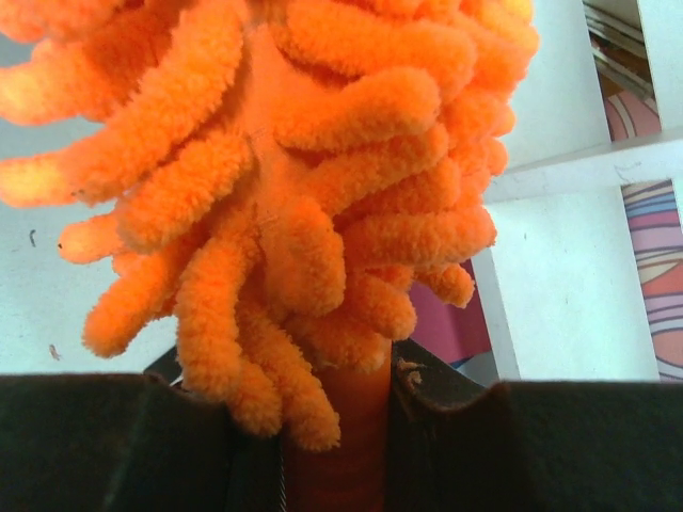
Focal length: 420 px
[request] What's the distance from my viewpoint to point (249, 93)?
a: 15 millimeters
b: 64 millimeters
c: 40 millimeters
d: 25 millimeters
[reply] b
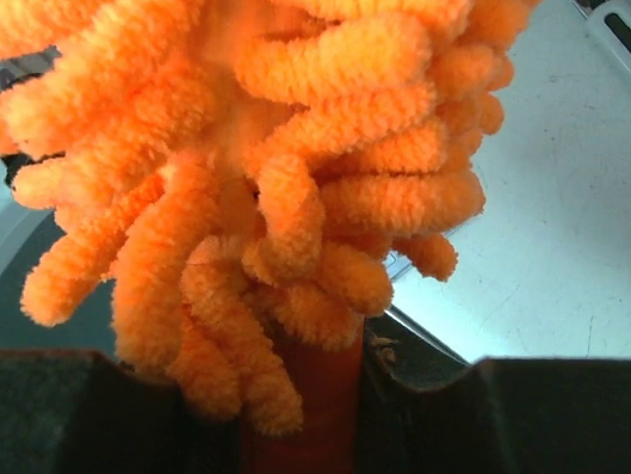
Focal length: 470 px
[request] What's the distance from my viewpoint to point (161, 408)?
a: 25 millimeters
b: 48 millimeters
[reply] b
